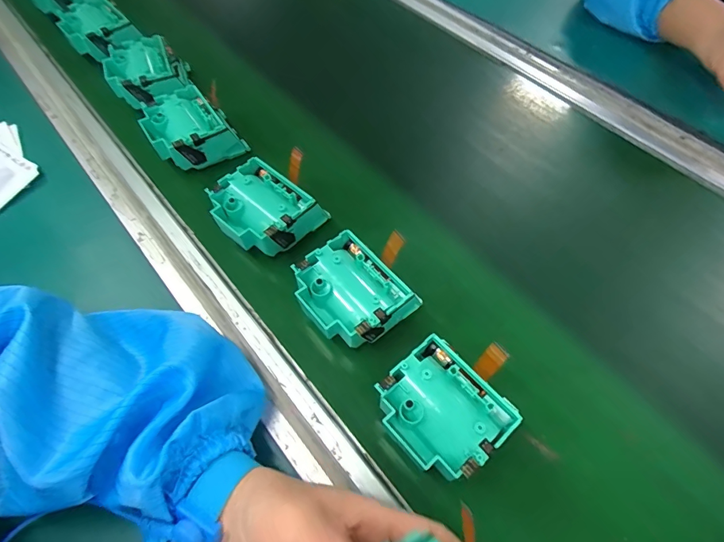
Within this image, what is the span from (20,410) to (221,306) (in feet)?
0.463

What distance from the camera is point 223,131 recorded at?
0.396 metres

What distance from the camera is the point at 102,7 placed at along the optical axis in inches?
21.27

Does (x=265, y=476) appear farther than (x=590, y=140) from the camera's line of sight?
No

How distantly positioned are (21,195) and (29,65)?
0.933 feet

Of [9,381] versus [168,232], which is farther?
[168,232]

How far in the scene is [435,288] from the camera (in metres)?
0.350

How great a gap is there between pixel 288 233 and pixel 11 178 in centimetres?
30.1

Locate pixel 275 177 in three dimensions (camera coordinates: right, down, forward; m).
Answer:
(-0.075, -0.080, 0.367)

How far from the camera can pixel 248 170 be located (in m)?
0.371

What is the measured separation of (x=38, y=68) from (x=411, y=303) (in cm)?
60.0

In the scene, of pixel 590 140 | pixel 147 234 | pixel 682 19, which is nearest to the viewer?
pixel 147 234

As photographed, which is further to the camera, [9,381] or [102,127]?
[102,127]

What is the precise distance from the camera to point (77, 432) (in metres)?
0.226

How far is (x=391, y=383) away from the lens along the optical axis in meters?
0.267

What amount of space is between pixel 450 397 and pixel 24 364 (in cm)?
24.3

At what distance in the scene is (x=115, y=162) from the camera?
1.405 ft

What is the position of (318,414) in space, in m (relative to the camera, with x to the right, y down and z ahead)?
(-0.030, 0.099, 0.293)

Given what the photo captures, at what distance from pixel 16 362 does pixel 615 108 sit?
55.6 centimetres

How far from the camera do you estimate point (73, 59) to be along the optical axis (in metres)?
0.573

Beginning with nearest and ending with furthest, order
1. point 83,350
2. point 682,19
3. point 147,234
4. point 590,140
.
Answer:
point 83,350
point 147,234
point 682,19
point 590,140

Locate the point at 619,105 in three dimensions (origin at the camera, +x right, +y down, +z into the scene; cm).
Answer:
(27.6, -17.8, 45.6)

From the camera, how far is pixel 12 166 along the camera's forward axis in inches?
16.82
